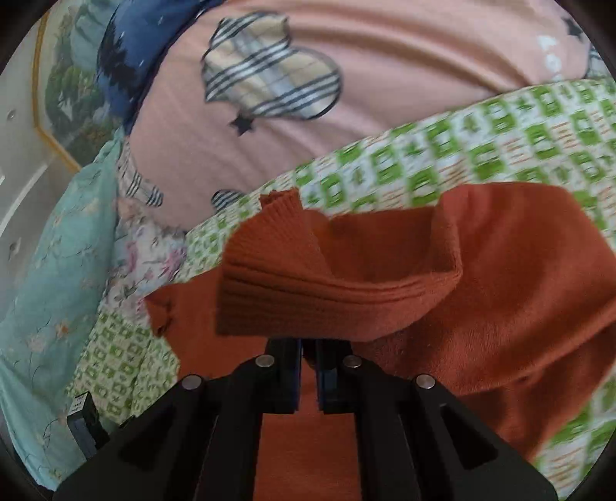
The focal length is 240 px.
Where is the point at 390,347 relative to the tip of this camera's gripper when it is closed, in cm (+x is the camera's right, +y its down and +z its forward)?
(6.6, 3.7, 4.0)

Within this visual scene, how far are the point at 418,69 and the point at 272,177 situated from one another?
0.992 ft

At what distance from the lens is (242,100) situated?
278mm

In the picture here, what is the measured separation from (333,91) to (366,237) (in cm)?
19.2

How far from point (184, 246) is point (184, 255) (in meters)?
0.028

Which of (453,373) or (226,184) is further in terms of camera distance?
(226,184)

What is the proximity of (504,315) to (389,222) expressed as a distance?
143 millimetres

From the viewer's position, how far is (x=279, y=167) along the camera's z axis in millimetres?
384

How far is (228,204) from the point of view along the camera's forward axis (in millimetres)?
506

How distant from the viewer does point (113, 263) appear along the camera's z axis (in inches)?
23.23

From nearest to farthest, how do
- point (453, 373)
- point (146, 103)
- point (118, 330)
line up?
point (453, 373) < point (146, 103) < point (118, 330)

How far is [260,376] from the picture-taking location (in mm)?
71

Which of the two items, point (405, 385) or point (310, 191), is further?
point (310, 191)

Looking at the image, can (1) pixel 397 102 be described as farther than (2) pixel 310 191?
No

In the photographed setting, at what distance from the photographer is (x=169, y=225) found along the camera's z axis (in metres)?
0.653

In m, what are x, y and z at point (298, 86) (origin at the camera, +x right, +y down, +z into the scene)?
(-0.008, -0.216, 0.250)

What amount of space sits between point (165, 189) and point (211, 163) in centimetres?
19.6

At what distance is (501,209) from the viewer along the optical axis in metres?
0.152

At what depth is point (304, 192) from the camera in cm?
35.2

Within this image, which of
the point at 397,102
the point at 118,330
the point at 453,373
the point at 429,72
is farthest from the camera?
the point at 118,330

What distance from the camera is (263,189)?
1.351 feet

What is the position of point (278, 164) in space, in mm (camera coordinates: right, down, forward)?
(-46, -152, 381)

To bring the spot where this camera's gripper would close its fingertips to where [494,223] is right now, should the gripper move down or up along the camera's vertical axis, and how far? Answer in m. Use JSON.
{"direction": "up", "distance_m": 0.062}

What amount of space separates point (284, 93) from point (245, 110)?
69 mm

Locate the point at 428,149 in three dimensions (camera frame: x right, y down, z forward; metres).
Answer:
(0.143, -0.121, 0.228)

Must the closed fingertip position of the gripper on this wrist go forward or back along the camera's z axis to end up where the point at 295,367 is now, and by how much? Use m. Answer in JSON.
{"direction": "back", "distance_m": 0.047}

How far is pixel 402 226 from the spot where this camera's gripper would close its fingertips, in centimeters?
14.3
